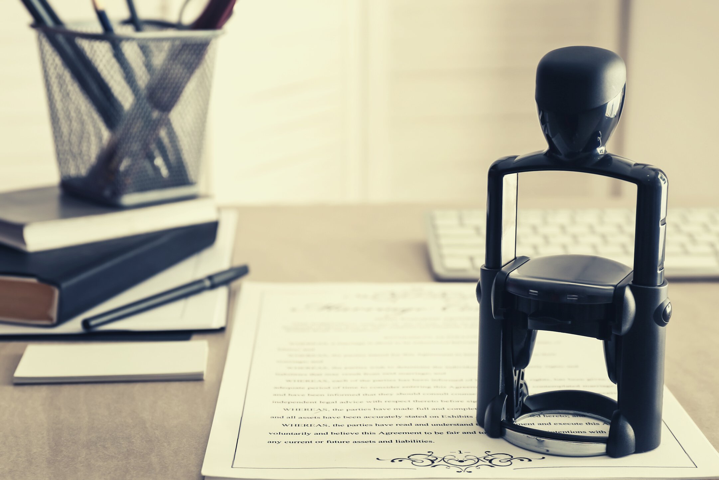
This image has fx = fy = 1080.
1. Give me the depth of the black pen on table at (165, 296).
About 22.2 inches from the camera.
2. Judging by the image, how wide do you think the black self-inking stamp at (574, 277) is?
About 2.8 inches across.
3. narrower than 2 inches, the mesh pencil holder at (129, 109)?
no
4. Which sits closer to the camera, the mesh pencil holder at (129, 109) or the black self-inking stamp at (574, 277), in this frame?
The black self-inking stamp is in front.
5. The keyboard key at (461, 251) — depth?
Roughly 24.9 inches from the viewpoint.
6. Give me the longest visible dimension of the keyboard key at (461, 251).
Best guess, 1.0 inches.
